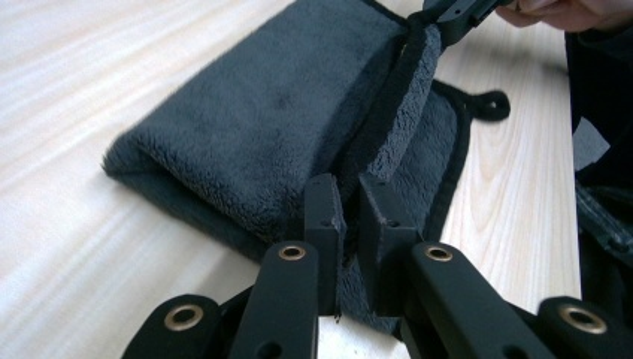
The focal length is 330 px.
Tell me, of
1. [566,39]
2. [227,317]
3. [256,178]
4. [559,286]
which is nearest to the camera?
[227,317]

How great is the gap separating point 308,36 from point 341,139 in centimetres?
9.3

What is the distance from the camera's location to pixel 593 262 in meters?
0.304

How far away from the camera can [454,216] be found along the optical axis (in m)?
0.189

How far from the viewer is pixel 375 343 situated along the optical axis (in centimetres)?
13.7

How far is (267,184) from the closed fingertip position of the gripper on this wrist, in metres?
0.050

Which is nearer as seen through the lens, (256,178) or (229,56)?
(256,178)

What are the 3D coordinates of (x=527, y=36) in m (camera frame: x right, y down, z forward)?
(0.237, -0.161, 0.362)

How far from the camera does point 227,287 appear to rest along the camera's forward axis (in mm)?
134

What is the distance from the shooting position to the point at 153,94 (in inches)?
6.87

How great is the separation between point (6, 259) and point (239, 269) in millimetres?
83

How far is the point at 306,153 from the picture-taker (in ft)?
0.570

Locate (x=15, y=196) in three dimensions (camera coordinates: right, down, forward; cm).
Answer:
(-12.1, 0.7, 12.9)

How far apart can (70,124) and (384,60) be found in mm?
197

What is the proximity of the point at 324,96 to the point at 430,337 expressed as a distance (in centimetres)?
16.2

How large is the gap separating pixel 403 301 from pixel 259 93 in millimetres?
148

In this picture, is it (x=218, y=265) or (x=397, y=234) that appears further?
(x=218, y=265)

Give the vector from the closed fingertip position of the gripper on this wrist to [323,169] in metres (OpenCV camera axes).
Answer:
(-0.006, -0.013, 0.056)

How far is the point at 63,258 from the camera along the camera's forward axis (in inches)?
4.82

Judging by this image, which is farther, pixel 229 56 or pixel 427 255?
pixel 229 56

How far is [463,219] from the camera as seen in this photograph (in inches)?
7.50

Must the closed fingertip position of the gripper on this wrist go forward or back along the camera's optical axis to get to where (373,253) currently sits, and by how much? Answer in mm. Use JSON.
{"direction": "back", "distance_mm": 33}

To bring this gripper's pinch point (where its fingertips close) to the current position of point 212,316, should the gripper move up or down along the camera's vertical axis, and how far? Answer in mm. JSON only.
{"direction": "down", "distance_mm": 17}

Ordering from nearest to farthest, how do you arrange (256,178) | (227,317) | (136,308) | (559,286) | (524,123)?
(227,317) → (136,308) → (256,178) → (559,286) → (524,123)

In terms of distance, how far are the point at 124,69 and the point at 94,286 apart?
0.119 meters

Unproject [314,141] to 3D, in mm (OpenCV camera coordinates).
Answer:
(-1, -21, 180)

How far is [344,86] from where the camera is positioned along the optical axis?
0.212 metres
